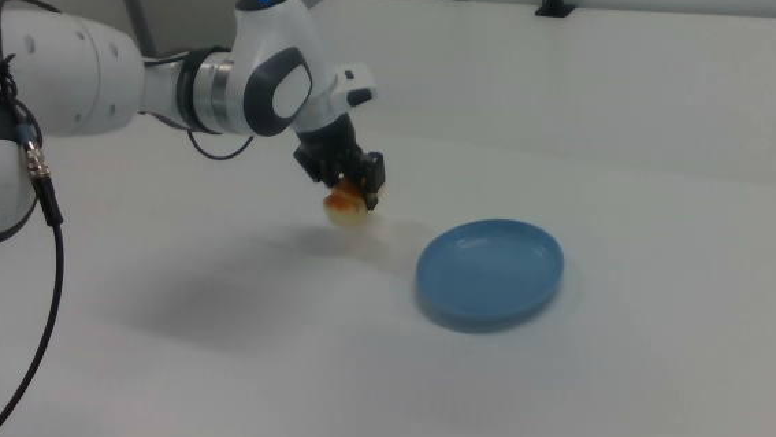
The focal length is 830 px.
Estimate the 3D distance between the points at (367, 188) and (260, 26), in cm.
30.2
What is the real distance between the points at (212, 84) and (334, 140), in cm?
20.0
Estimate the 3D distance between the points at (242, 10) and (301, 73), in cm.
9.8
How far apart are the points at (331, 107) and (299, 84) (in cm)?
9.2
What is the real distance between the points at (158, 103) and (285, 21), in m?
0.17
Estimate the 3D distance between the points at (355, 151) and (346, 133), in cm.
3.5
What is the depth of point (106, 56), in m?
0.73
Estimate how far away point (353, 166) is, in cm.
113.5
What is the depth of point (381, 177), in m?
1.16
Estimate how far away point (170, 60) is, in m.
0.97
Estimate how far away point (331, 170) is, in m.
1.17
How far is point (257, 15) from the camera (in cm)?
94.9
